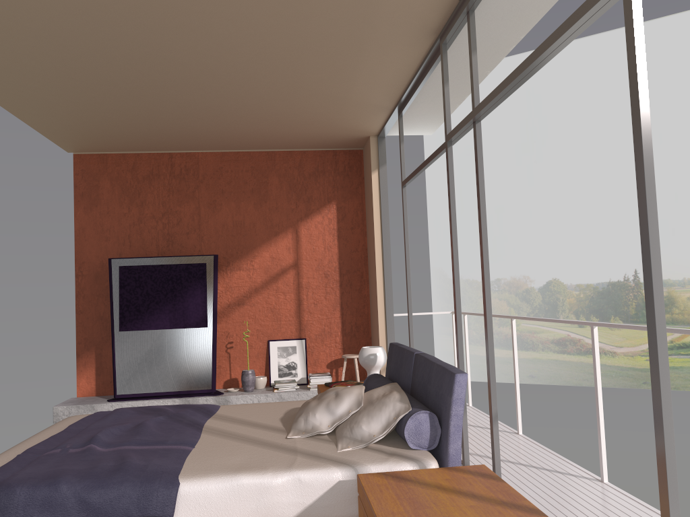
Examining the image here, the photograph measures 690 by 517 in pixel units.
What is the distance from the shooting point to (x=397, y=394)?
3.15 metres

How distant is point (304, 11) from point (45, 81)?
240 cm

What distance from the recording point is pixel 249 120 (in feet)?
20.1

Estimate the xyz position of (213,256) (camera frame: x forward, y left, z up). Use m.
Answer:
(6.85, 1.50, 0.03)

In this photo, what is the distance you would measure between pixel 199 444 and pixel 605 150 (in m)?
21.4

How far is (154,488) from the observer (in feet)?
8.23

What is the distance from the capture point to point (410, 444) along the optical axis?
2868 mm

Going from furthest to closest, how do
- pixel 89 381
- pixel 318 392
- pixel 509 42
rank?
1. pixel 89 381
2. pixel 318 392
3. pixel 509 42

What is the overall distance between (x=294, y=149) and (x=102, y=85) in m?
2.79

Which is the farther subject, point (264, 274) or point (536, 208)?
point (536, 208)

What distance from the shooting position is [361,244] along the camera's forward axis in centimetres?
743

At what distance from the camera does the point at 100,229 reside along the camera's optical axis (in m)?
7.10

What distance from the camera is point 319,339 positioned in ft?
23.9

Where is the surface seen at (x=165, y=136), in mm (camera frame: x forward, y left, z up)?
(6617, 1988, 1347)

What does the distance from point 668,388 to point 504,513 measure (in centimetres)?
68

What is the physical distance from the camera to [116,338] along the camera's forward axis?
260 inches

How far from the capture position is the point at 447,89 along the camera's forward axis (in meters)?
4.24

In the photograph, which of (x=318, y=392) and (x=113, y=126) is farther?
(x=113, y=126)

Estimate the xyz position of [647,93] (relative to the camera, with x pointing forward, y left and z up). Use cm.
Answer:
(200, -101, 55)

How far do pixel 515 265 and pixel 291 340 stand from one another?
17365 millimetres

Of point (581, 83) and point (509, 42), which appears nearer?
point (509, 42)

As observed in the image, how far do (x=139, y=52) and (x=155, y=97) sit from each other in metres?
1.00

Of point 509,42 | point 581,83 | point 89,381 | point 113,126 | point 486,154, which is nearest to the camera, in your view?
point 509,42
